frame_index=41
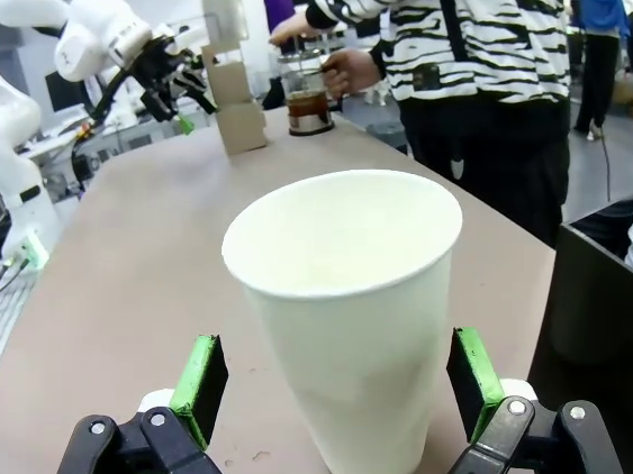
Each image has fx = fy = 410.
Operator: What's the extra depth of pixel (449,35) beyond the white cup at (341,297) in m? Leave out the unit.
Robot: 0.403
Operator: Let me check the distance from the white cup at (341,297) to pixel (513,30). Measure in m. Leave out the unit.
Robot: 0.531
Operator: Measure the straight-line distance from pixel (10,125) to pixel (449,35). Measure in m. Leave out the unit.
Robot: 0.895
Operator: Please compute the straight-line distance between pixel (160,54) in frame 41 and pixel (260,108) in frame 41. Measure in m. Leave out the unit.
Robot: 0.229
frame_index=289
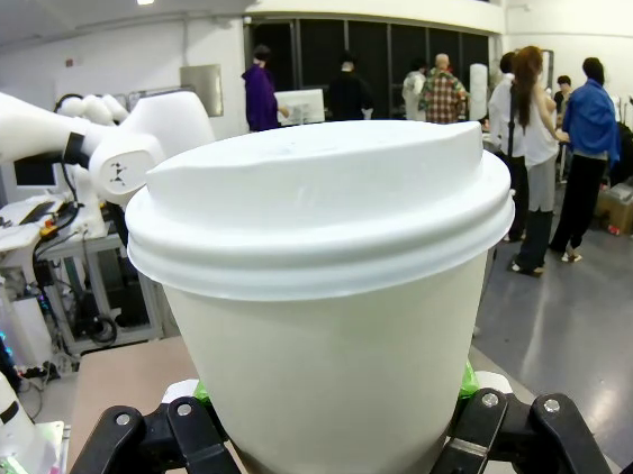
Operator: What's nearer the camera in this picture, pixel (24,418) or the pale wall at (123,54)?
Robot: pixel (24,418)
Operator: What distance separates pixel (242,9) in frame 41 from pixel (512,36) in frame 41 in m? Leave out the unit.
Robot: 6.455
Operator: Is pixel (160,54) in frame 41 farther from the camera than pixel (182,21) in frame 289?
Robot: no
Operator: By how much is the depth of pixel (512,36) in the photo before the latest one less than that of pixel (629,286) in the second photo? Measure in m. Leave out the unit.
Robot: 2.032
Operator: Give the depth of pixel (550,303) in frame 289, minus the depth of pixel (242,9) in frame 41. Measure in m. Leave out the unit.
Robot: -3.356
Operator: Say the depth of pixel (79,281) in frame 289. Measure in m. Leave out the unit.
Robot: 2.196
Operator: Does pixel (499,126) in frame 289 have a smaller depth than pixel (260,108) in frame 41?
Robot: no
